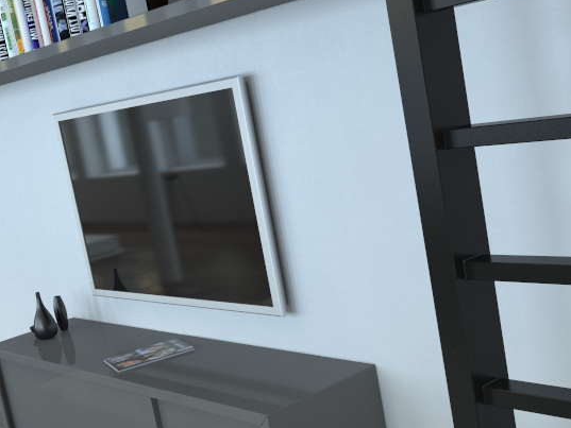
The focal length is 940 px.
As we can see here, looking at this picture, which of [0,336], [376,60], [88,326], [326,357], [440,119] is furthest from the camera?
[0,336]

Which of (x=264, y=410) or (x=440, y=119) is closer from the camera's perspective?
(x=440, y=119)

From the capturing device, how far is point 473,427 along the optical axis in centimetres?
196

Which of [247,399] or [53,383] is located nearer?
[247,399]

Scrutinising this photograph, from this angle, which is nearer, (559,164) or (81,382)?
(559,164)

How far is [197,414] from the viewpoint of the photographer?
301cm

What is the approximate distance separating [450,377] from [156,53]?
192 cm

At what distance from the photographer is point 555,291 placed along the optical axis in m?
2.38

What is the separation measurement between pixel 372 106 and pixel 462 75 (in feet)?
2.59

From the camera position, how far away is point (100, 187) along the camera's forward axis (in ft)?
12.7

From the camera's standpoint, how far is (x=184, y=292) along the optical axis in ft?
11.7

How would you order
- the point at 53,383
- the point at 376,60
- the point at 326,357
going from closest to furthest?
the point at 376,60 → the point at 326,357 → the point at 53,383

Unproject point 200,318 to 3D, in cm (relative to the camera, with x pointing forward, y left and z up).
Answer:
(363, 33, -40)

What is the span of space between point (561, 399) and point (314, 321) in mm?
1373

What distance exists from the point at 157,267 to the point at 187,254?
232mm

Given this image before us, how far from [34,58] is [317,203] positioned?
116cm

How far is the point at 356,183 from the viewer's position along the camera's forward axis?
2.82 m

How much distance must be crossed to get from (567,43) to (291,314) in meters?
1.39

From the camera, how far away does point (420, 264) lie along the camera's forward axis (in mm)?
2705

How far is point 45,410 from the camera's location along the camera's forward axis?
393 centimetres

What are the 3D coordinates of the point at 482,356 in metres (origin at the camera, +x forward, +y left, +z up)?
(1.96, -0.41, -0.30)

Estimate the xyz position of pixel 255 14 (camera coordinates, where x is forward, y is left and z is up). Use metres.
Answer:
(2.99, 0.09, 0.63)

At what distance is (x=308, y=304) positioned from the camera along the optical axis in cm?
312
